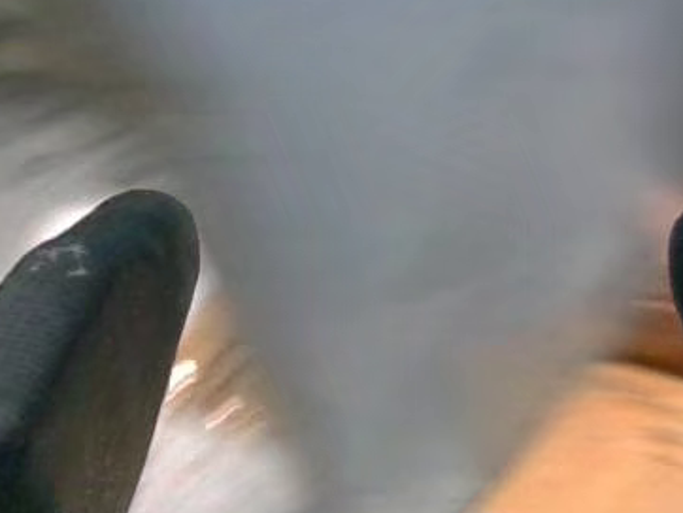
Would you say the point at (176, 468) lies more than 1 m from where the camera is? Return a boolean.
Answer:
false
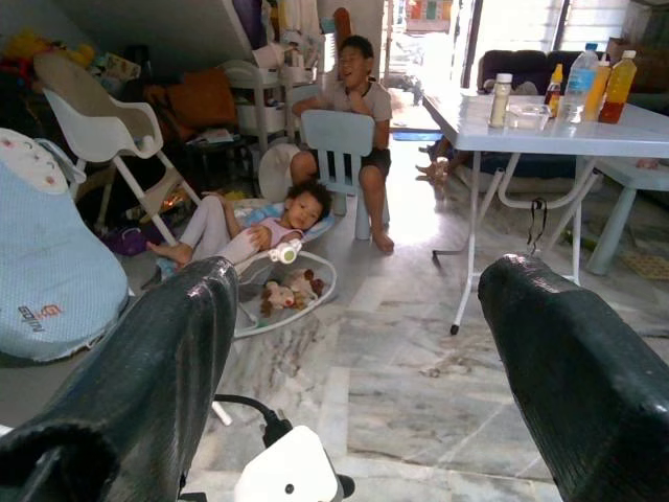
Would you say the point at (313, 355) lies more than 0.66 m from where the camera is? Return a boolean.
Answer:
true
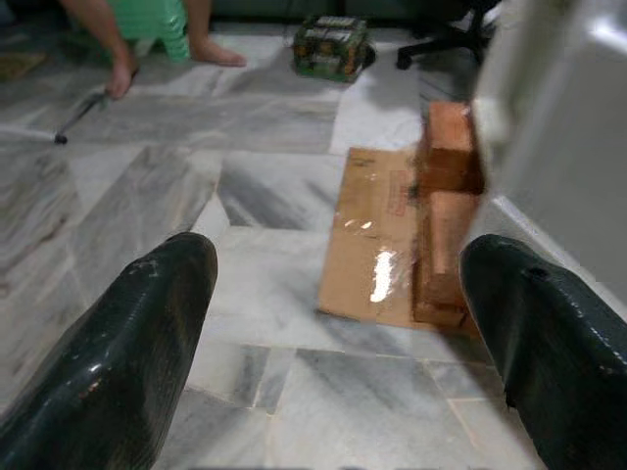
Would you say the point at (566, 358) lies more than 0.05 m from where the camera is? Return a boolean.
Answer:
true
